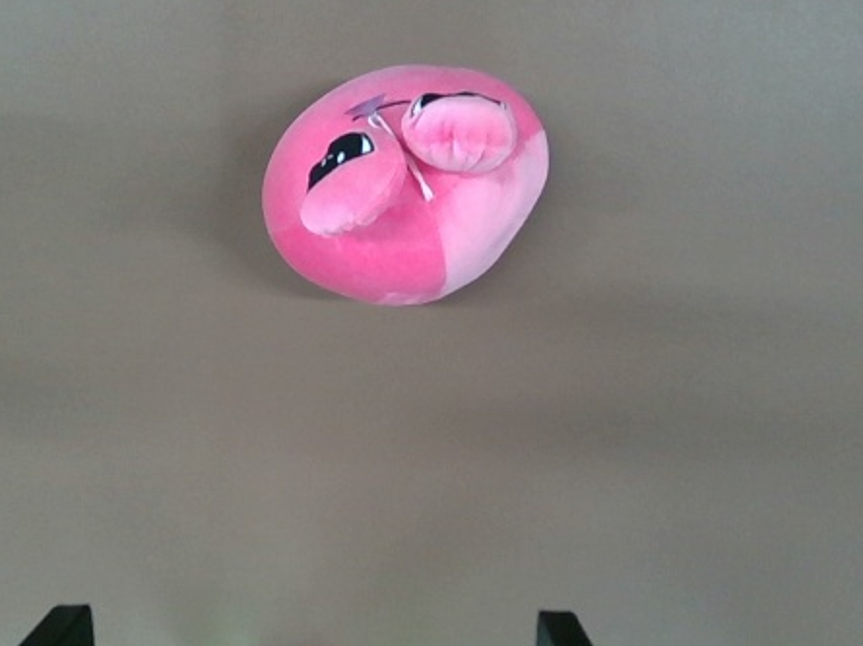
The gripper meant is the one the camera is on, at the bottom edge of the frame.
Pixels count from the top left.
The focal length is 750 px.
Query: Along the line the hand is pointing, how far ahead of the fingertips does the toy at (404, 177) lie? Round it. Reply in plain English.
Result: Ignoring sideways offset, the toy at (404, 177) is ahead of the fingertips along the gripper's axis by 9 in.
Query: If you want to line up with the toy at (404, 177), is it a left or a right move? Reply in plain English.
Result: With the gripper as reference, the toy at (404, 177) sits to the right.
